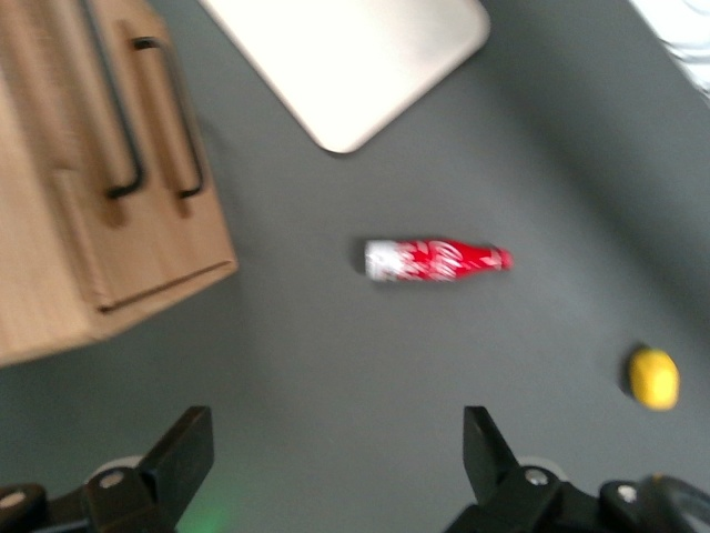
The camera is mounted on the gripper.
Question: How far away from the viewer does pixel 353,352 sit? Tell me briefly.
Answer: Depth: 63 cm.

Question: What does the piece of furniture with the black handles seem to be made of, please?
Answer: Light-coloured wood

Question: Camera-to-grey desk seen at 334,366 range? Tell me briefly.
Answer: It's 63 cm away.

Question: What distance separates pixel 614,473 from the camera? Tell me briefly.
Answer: It's 65 cm away.

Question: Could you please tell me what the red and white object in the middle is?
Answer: A Coca-Cola bottle

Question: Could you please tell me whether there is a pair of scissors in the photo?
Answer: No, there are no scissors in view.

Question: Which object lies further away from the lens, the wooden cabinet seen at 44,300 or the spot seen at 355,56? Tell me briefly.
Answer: It would be the spot seen at 355,56.

